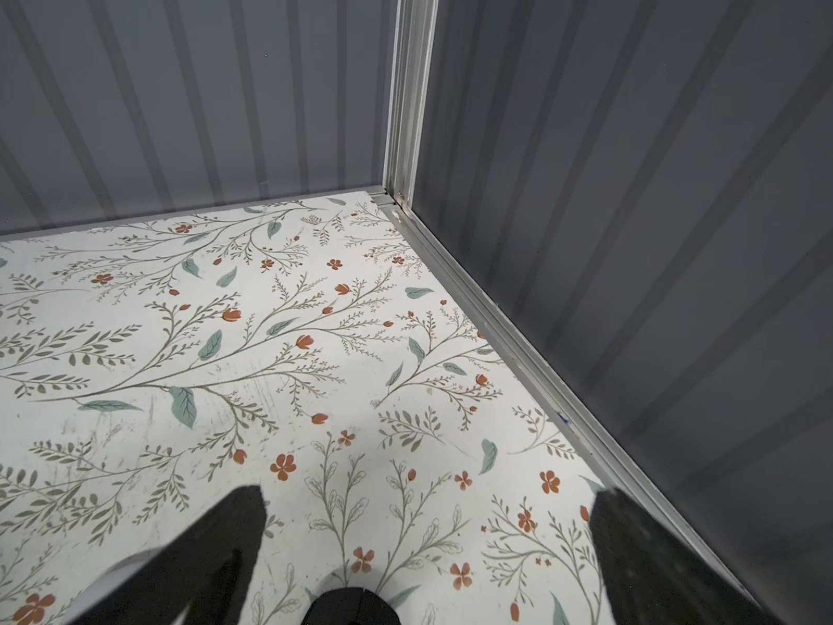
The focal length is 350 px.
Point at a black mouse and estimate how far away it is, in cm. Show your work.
Location: (355, 604)
Opposite edges: (310, 606), (390, 606)
Span in pixels = 390 - 310 = 80 px
Actual span ≈ 4.3 cm
Depth = focal length * actual span / span in pixels = 350 * 4.3 / 80 = 18.8 cm
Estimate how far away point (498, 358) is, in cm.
35.0
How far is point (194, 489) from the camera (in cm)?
22.8
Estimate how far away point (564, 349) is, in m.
0.37
